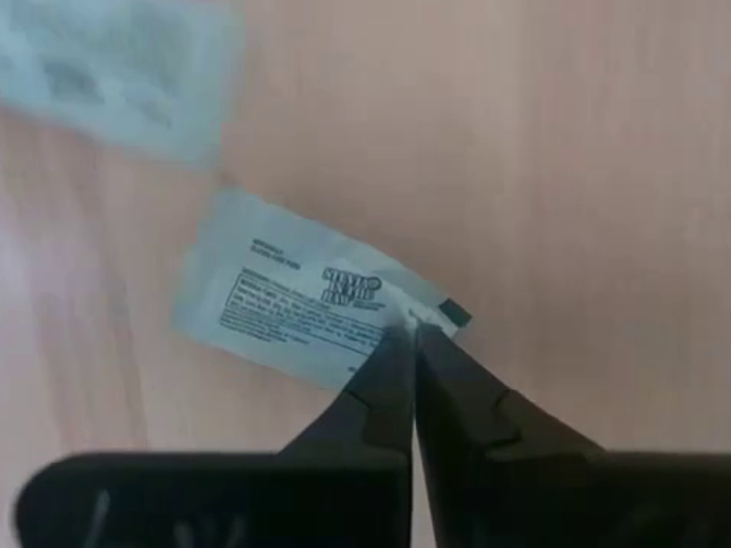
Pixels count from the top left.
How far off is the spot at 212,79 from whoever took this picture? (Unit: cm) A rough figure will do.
The camera is 10 cm from the spot at 212,79.

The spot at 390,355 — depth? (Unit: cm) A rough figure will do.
About 9 cm.

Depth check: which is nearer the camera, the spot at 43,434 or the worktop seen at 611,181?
The worktop seen at 611,181, it seems.

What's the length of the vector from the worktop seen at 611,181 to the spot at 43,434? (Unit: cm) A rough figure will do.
Roughly 14 cm.

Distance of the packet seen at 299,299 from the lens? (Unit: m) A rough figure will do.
It's 0.11 m away.

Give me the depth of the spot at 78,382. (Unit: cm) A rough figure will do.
The camera is 12 cm from the spot at 78,382.

